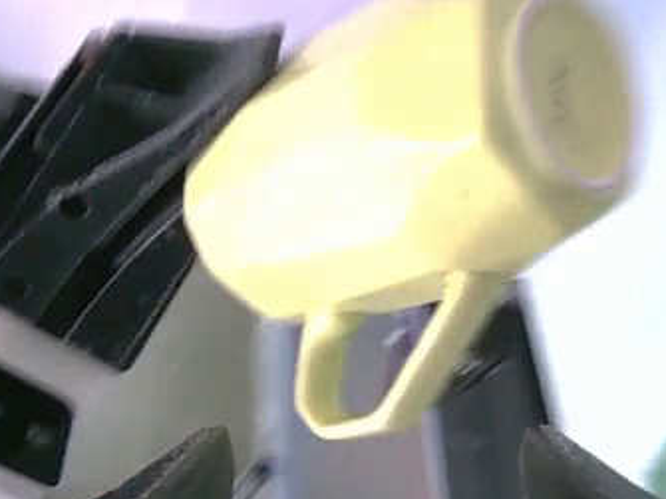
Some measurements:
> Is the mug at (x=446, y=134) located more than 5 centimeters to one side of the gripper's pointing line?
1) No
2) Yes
1
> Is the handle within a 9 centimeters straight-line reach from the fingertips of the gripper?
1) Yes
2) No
1
